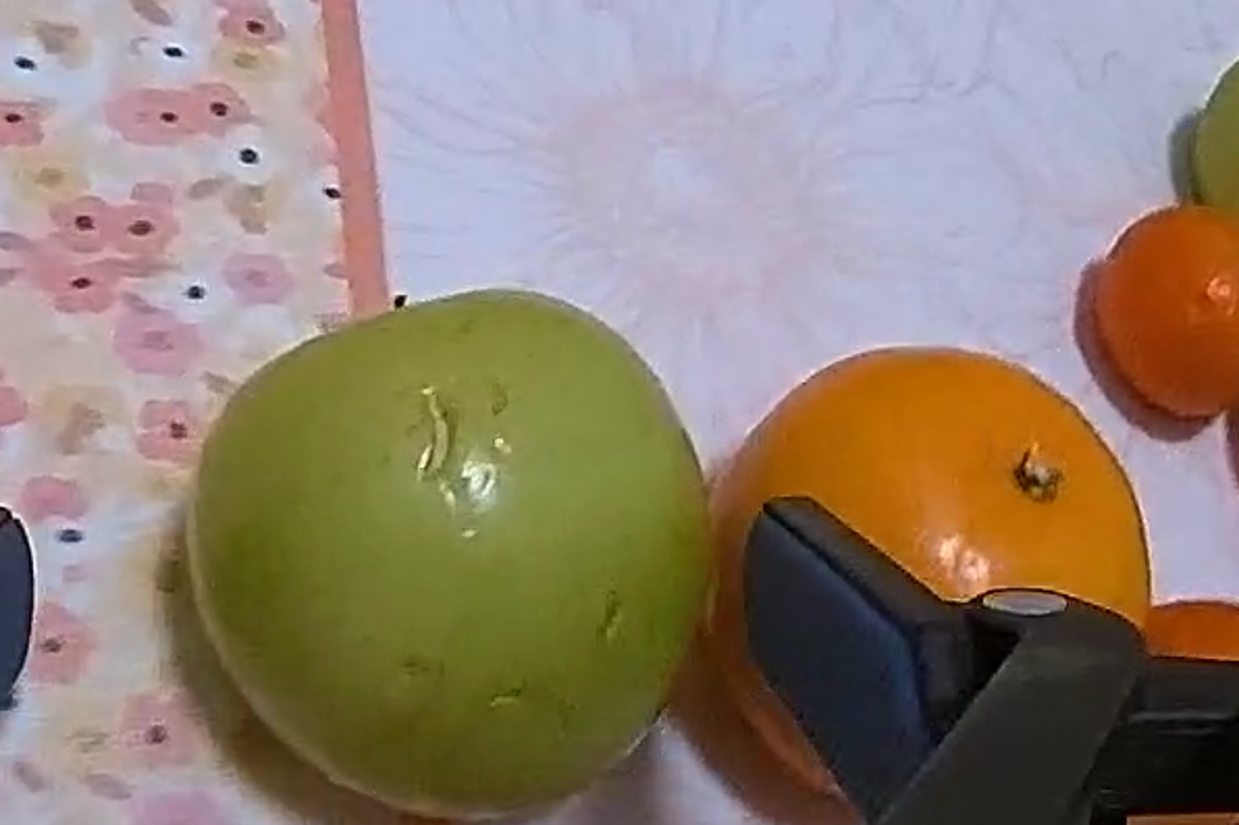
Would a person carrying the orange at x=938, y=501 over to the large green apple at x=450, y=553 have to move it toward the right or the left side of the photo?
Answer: Left.
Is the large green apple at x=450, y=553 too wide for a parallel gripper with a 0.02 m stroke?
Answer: Yep.
